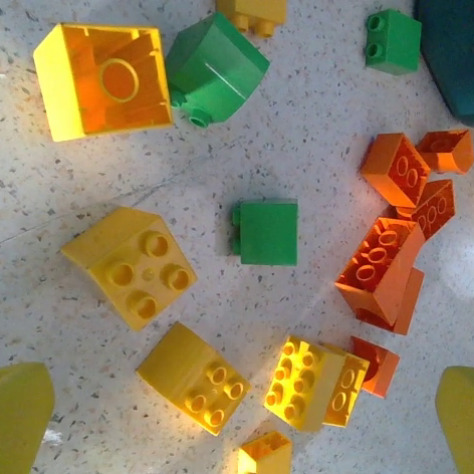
Prompt: Along the tool's pointing axis, how far past the tip is the green brick at pixel (393, 47)?
a) 0.050 metres
b) 0.102 metres
c) 0.209 metres
d) 0.430 metres
Response: c)

Prompt: can u tell if the green brick at pixel (393, 47) is left or right of gripper
a) left
b) right
Response: b)

Prompt: by how far is the green brick at pixel (393, 47) above or below the gripper axis in the wrist cam image
a) down by 0.070 metres
b) up by 0.070 metres
Response: b)

